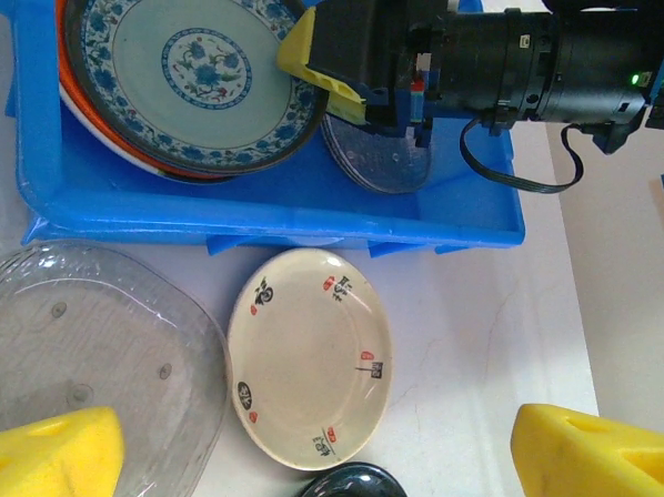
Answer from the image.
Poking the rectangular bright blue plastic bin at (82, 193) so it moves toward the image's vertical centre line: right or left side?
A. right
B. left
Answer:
B.
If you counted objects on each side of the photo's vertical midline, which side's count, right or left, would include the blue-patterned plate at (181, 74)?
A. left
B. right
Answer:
A.
